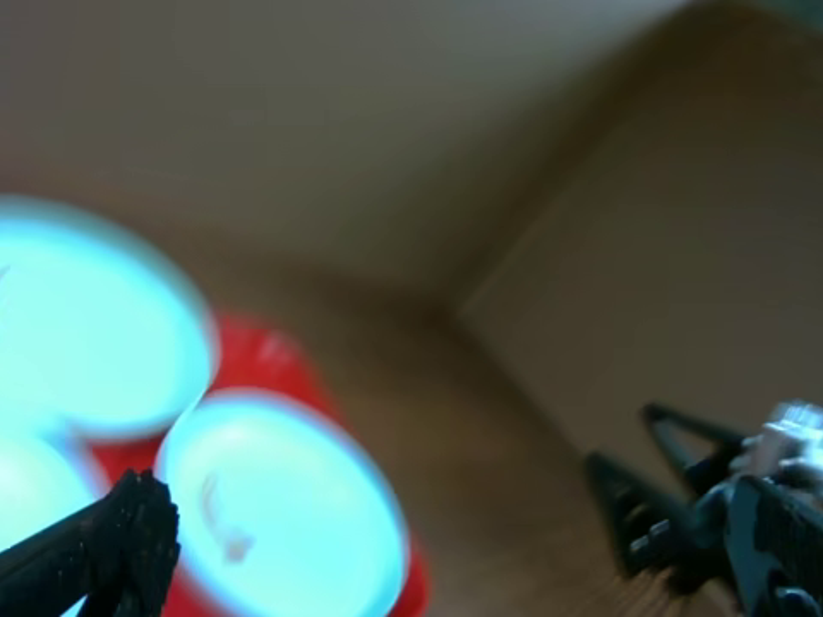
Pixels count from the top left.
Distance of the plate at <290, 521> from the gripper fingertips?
31.5 cm.
